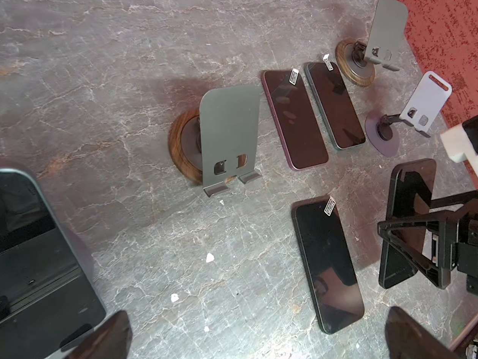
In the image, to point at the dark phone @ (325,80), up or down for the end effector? Up
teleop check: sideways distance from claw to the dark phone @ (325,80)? Right 11.9 cm
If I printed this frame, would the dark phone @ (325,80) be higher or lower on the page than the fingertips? Higher
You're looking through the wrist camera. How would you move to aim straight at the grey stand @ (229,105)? Left 2.5 cm; up 3.3 cm
